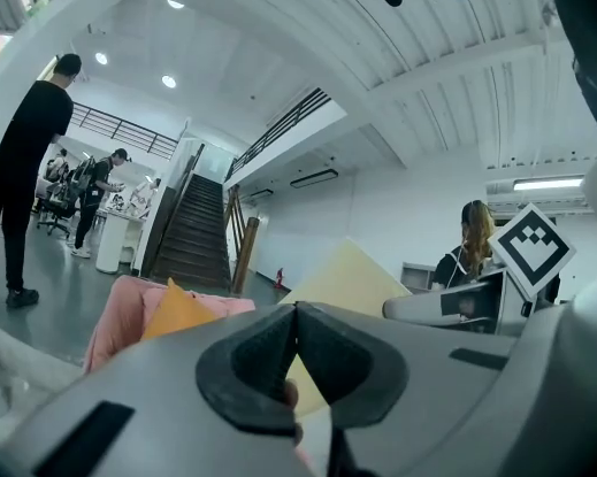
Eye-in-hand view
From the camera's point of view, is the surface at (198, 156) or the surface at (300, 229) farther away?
The surface at (198, 156), it's more distant.

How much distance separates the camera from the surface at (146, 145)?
Roughly 14 feet.

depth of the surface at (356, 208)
I'd say 9 feet.

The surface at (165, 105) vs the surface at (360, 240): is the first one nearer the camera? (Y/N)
N.

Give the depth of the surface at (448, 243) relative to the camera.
Somewhere near 6 feet.

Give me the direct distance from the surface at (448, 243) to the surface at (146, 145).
About 27 feet.

